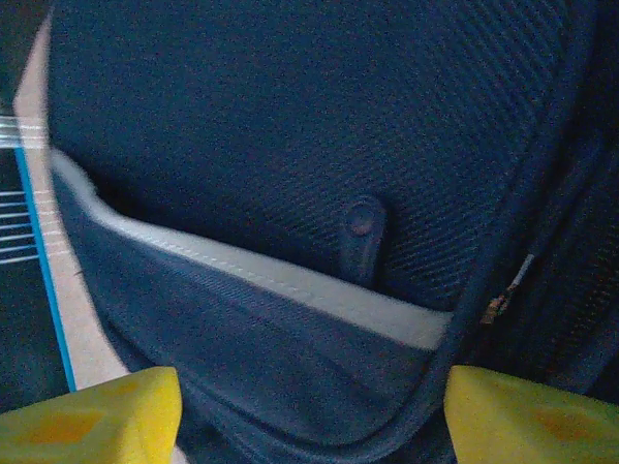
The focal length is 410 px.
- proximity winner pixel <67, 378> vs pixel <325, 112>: Pixel <325, 112>
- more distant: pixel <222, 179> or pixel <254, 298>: Pixel <222, 179>
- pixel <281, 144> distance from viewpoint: 11.7cm
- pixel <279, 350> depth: 11.5cm
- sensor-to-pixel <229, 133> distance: 13.0cm
